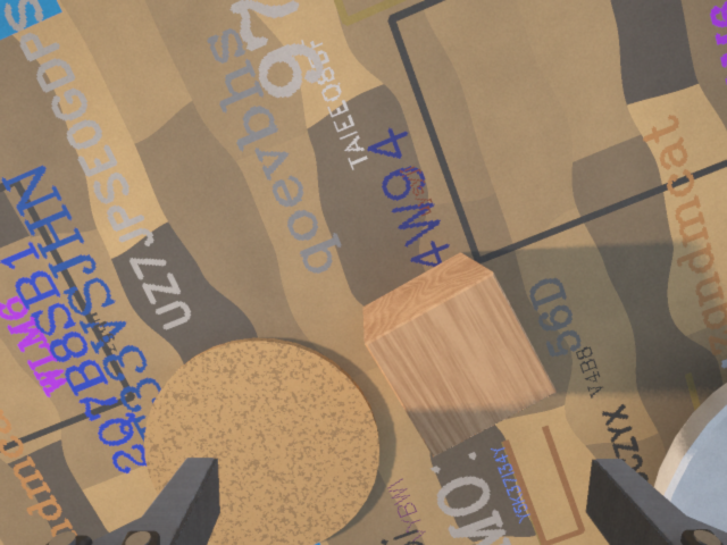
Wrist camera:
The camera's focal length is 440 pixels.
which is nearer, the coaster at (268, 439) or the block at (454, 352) block
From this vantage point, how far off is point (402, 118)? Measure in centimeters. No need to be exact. 18
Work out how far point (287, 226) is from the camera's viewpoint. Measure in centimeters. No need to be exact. 18
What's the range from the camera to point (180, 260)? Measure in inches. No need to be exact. 7
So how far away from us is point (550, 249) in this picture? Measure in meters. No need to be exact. 0.19
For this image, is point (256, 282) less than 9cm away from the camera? Nope
